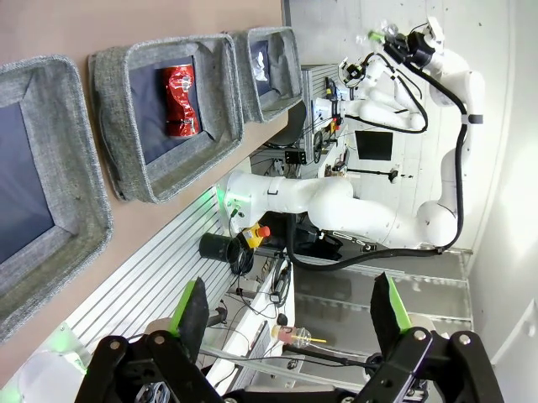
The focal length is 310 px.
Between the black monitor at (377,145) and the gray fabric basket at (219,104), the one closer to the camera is the gray fabric basket.
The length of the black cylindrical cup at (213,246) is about 0.127 meters.
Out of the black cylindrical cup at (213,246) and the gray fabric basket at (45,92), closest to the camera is the gray fabric basket.
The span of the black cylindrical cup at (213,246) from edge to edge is 0.074 meters.
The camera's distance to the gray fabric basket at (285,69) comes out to 0.828 meters.
